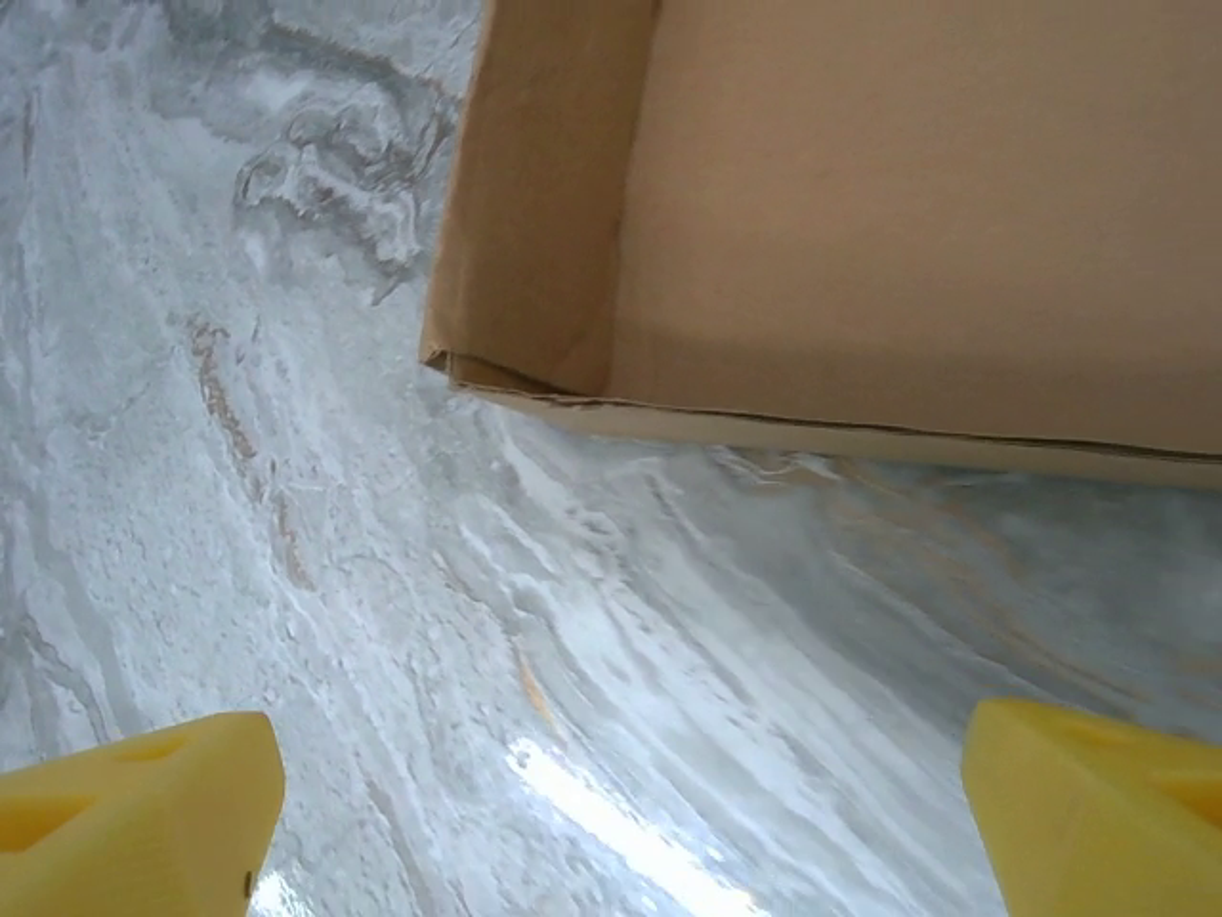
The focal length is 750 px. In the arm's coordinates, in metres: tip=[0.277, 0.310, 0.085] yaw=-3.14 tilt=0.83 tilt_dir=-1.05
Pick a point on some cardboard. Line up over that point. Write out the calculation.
Cardboard: pixel (888, 230)
Where the gripper would land: (784, 703)
Offset right in the image: about 0.031 m
Offset up in the image: about 0.099 m
Image right, in the arm's axes = (cos(yaw), sin(yaw)) = (cos(-3.14), sin(-3.14)) = (-1.000, -0.002)
Image up, in the arm's axes = (-sin(yaw), cos(yaw)) = (0.002, -1.000)
Move = offset right * image right + offset up * image up = 0.031 * (-1.000, -0.002) + 0.099 * (0.002, -1.000) = (-0.031, -0.099) m
Target = tip + move = (0.277, 0.310) + (-0.031, -0.099) = (0.246, 0.211) m
Length of the move = sqrt((-0.031)^2 + (-0.099)^2) = 0.104 m
Already lined up (within 0.02 m)? 0.104 >= 0.02, so no
